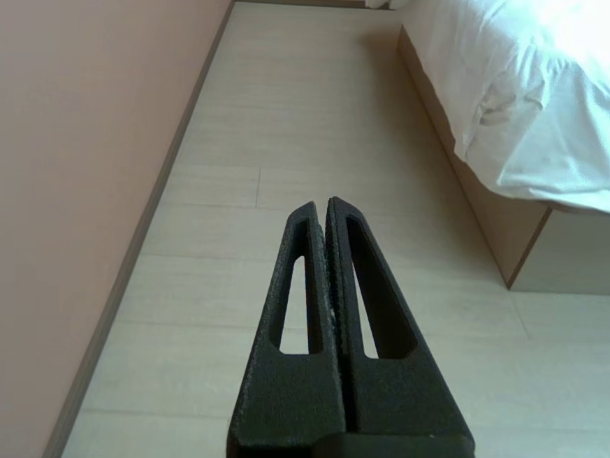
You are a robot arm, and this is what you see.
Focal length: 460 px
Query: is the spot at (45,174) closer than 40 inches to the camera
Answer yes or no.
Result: Yes
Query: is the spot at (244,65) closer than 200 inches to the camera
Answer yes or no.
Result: Yes
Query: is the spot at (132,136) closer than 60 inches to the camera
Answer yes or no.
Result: Yes
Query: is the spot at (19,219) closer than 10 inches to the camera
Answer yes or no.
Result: No
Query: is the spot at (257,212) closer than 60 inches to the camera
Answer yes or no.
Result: Yes
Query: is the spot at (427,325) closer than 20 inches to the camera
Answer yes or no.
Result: No
